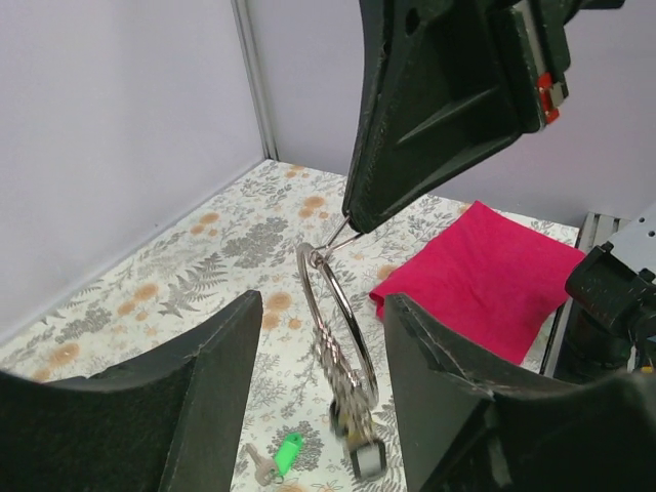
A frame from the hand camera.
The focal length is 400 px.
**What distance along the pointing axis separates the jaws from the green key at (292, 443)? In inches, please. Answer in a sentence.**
The axial distance from the jaws to the green key at (292, 443) is 1.5 in.

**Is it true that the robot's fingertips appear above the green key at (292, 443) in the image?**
Yes.

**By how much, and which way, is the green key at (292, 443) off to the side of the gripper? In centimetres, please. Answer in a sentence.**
With respect to the gripper tips, the lateral displacement of the green key at (292, 443) is 3.9 cm to the left.

